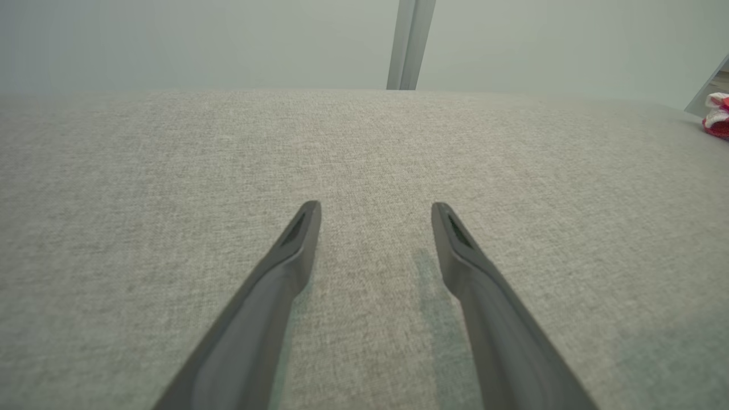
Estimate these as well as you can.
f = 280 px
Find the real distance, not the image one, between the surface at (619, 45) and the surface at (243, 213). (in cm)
The distance is about 96.9 cm.

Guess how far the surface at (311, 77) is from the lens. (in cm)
About 54.0 cm from the camera.

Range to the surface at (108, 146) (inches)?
Roughly 5.8 in from the viewpoint.

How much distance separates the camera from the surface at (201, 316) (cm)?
Looks like 8.6 cm.

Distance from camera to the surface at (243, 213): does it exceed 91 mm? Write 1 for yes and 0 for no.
1

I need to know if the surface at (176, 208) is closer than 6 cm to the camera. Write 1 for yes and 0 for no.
0

